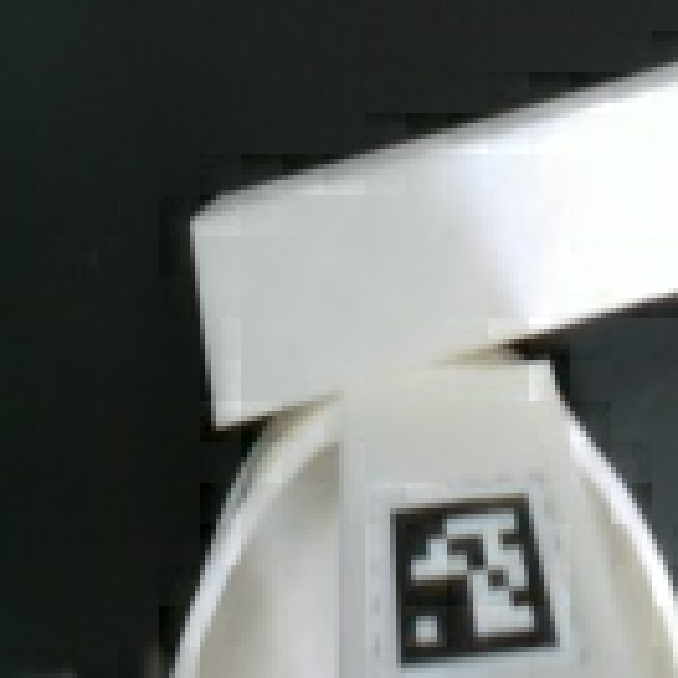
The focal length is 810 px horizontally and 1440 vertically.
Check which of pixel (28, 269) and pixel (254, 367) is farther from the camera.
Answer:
It's pixel (28, 269).
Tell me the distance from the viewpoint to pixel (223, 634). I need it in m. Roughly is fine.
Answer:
Approximately 0.16 metres.
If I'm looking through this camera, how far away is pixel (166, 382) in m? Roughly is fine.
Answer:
Close to 0.17 metres.
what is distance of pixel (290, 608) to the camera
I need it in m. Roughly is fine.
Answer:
0.16 metres or so.
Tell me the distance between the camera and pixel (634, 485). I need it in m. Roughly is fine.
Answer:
I'd estimate 0.17 metres.
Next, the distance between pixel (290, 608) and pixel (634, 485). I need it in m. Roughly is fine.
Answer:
They're about 0.07 metres apart.
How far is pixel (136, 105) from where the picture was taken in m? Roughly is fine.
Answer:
The camera is 0.16 metres from pixel (136, 105).
